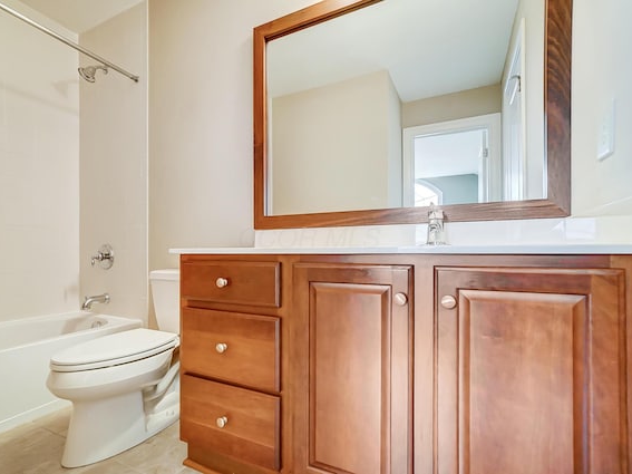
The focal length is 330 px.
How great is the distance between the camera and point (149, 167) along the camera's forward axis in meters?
1.93

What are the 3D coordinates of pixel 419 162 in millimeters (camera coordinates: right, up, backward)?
(394, 284, -1253)

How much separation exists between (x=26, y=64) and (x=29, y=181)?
73cm

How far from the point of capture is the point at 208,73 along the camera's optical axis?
5.68ft

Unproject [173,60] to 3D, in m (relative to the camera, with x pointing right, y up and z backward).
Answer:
(-0.82, 1.01, -1.85)

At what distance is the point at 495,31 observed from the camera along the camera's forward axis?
1169mm

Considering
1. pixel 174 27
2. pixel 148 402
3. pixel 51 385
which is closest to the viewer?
pixel 51 385

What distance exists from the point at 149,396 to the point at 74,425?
0.31 metres

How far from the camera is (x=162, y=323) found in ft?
5.57

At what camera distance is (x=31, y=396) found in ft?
5.19

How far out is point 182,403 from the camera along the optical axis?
1.18 m

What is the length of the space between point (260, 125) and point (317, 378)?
1.15m

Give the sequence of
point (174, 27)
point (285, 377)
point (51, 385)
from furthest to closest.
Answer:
point (174, 27), point (51, 385), point (285, 377)

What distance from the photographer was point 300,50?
1.49 m

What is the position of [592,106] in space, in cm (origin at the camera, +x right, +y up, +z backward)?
(74, 35, -90)

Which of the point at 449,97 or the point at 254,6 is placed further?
the point at 254,6

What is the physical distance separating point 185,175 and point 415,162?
4.07 ft

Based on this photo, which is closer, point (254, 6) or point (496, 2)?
point (496, 2)

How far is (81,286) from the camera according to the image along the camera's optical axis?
2.23m

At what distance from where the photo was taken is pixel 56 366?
116 cm

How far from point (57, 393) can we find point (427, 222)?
1497mm

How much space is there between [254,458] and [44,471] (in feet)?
2.84

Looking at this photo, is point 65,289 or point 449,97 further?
point 65,289
